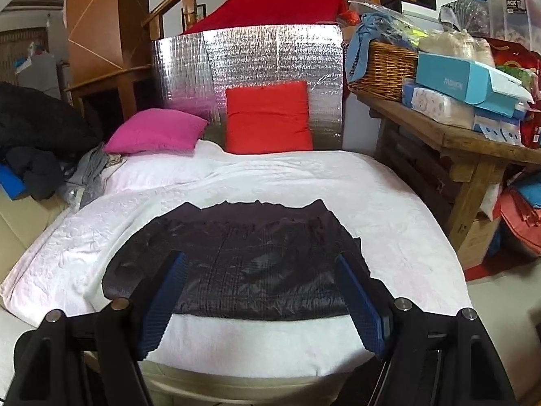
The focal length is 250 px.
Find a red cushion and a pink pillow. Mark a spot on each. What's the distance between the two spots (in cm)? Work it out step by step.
Red cushion: at (266, 118), depth ≈ 113.7 cm
Pink pillow: at (153, 129), depth ≈ 90.4 cm
Offset in the image plane ≈ 45.9 cm
Depth offset = 113.7 - 90.4 = 23.3 cm
Distance = √(offset in the image plane² + depth offset²) = √(45.9² + 23.3²) = 51.5 cm
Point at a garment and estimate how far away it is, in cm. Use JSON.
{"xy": [259, 261], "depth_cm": 42.6}
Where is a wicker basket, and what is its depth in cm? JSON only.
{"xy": [390, 65], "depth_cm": 71.8}
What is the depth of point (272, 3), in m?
1.00
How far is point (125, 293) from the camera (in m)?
0.39
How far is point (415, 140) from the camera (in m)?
1.04
